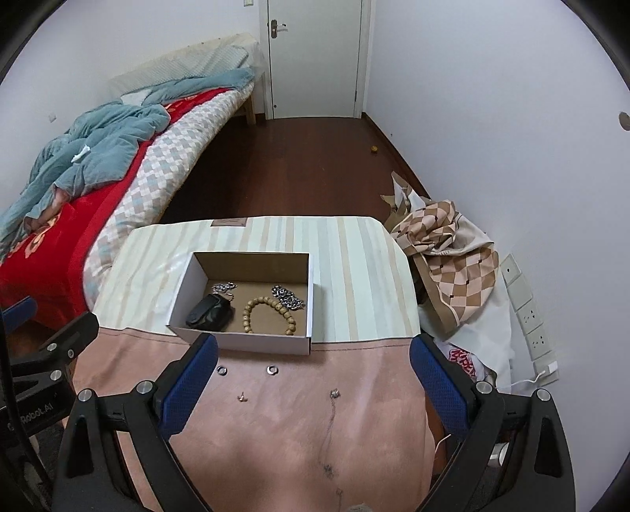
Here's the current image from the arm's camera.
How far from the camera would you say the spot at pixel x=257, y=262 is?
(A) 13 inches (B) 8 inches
(A)
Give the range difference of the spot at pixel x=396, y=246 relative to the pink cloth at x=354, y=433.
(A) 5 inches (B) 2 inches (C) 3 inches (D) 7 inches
(D)
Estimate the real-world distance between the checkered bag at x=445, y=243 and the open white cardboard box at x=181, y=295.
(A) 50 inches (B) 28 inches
(B)
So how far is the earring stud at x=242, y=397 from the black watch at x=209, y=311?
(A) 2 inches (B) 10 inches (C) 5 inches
(C)
